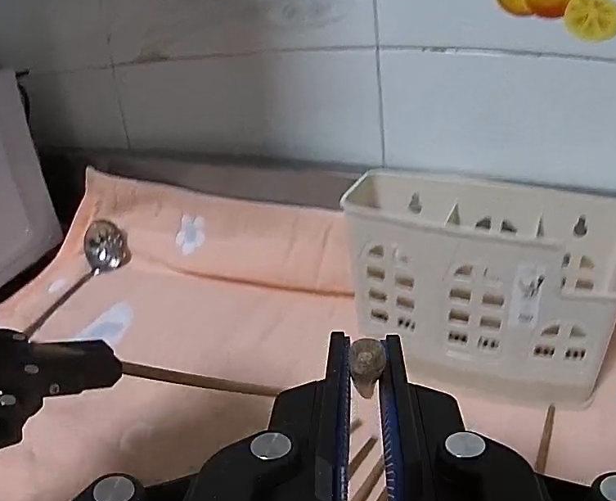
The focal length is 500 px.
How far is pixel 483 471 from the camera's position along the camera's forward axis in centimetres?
7.3

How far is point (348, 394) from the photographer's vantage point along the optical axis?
0.327ft

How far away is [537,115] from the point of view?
362 mm

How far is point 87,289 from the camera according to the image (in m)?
0.549

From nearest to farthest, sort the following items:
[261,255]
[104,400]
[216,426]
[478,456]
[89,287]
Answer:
1. [478,456]
2. [216,426]
3. [104,400]
4. [261,255]
5. [89,287]

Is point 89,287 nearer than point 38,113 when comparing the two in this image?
Yes

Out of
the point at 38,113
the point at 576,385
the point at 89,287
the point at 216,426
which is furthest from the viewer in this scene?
the point at 38,113

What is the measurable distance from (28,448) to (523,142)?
1.585 ft

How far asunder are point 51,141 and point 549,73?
2.160 ft

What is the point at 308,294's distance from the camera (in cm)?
48.8

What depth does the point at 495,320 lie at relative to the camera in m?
0.315

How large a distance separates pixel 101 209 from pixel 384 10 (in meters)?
0.411

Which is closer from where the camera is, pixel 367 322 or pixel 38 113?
pixel 367 322

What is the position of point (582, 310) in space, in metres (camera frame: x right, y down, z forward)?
(0.171, 0.040, 0.282)

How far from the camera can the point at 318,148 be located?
47.4 cm

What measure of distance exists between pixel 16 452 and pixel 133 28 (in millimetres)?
440

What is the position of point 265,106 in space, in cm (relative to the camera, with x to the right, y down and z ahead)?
(-4.3, -14.0, 47.6)

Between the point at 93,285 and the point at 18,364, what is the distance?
37.4 cm

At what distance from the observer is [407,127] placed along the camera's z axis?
421 millimetres

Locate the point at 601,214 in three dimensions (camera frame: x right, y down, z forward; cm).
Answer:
(19.8, -2.2, 29.9)

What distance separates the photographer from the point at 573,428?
30.9 cm

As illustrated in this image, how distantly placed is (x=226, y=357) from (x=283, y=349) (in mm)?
51
